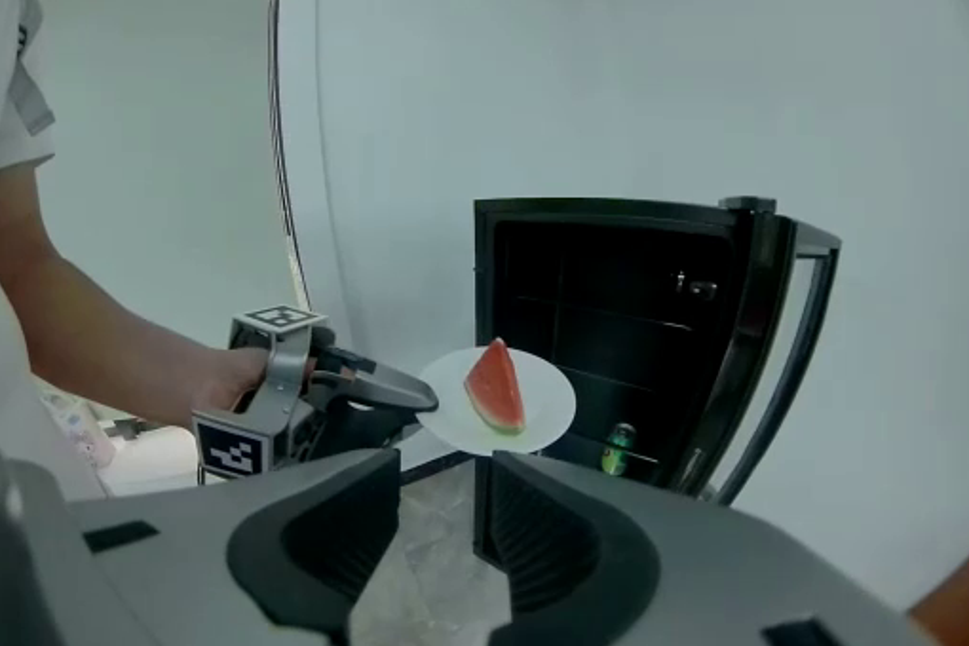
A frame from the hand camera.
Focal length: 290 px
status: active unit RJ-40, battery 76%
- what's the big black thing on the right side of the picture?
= a small fridge with its door open
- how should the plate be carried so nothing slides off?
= keep it level and move slowly
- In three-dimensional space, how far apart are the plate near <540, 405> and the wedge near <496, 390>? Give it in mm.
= 45
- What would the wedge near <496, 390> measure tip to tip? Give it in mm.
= 71
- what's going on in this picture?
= someone is using a hand-held gripper to hold a white plate with a slice of watermelon on it. behind it is a small black fridge with its door open, set against a pale wall. the jaws of another gripper show at the bottom of the view.
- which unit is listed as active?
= RJ-40
